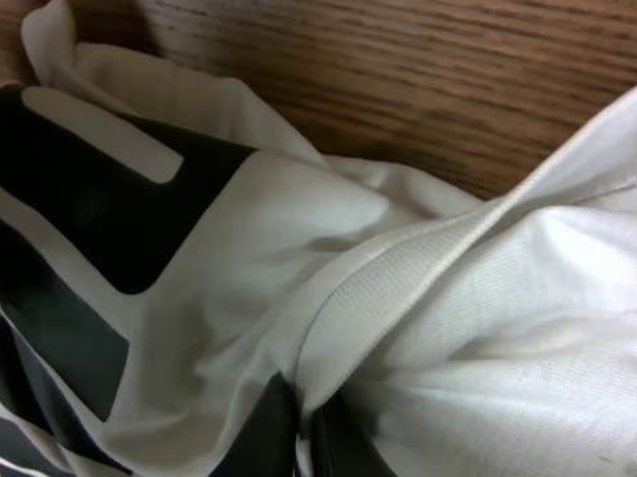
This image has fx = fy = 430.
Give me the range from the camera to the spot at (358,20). About 0.110 m.
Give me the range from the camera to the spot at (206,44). About 0.127 m.
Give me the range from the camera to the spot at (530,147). About 0.101 m.
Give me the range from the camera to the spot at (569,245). About 0.089 m.
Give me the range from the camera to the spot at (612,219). About 0.088 m.
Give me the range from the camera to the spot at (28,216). About 0.106 m.
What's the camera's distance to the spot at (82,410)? Looks like 0.102 m.
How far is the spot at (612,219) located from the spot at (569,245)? Just about 0.010 m.
